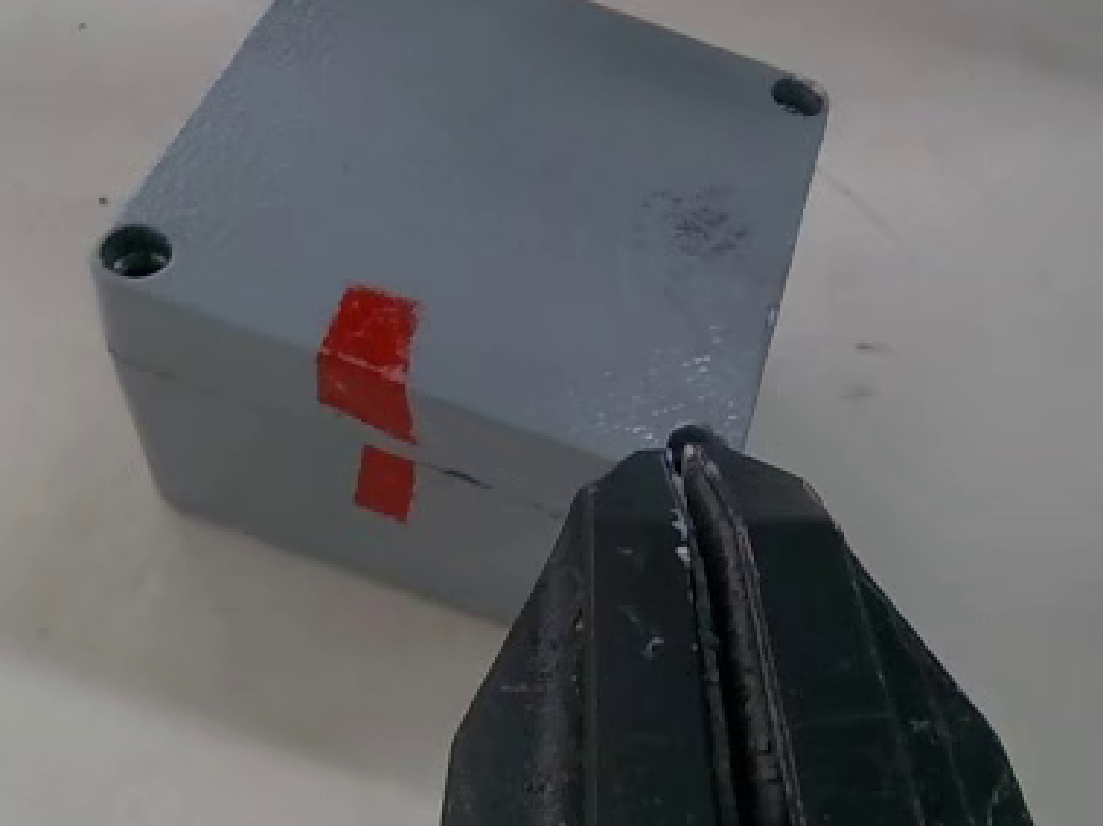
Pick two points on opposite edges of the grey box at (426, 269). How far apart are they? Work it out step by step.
Actual size: about 7.6 cm
Edge pixels: (153, 171), (758, 389)
Size in the image = sqrt((758 - 153)^2 + (389 - 171)^2) = 643 px
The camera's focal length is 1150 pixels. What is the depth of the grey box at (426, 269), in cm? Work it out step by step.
Distance = focal length * actual size / size in the image = 1150 * 7.6 / 643 = 13.6 cm
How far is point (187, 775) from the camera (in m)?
0.154
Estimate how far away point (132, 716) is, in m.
0.157
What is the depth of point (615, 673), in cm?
6.5
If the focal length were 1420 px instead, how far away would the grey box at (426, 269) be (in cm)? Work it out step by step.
Distance = focal length * actual size / size in the image = 1420 * 7.6 / 643 = 16.8 cm
